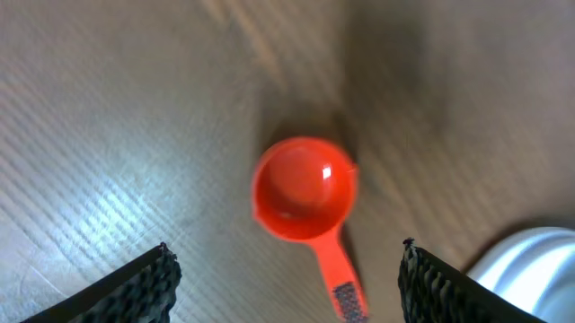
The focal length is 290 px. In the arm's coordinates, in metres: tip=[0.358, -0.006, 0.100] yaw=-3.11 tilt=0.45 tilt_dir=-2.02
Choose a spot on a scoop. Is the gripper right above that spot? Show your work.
Scoop: at (304, 188)
Spot straight below the gripper: (258, 209)
Error right in the image ≈ 0.032 m
Error up in the image ≈ 0.009 m
Image right, in the arm's axes = (cos(yaw), sin(yaw)) = (cos(-3.11), sin(-3.11)) = (-1.000, -0.032)
Image up, in the arm's axes = (-sin(yaw), cos(yaw)) = (0.032, -1.000)
Move = error right * image right + error up * image up = 0.032 * (-1.000, -0.032) + 0.009 * (0.032, -1.000) = (-0.032, -0.010) m
New position = tip + move = (0.358, -0.006) + (-0.032, -0.010) = (0.326, -0.016) m
Distance to move = sqrt((-0.032)^2 + (-0.010)^2) = 0.034 m
Lined up (within 0.02 m)? 0.034 >= 0.02, so no
